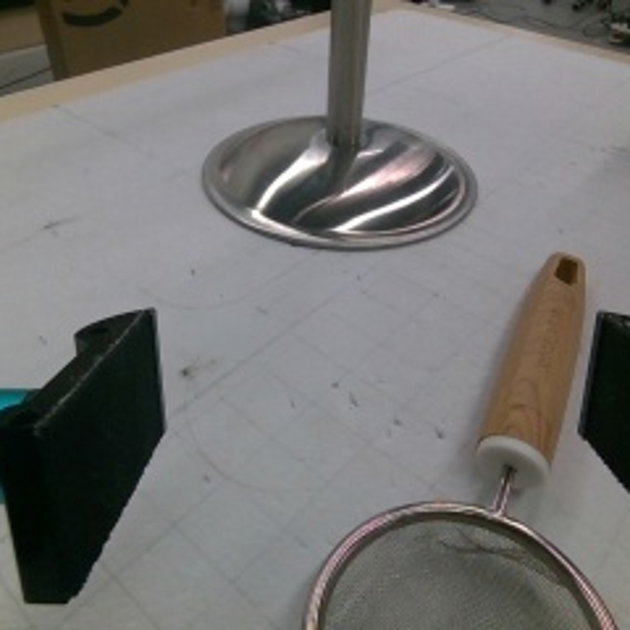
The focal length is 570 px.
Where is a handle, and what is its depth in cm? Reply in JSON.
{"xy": [521, 429], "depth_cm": 16.1}
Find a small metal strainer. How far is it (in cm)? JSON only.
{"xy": [442, 565], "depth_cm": 15.1}
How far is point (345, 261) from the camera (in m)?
0.254
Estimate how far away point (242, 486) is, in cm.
16.6
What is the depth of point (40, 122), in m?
0.349
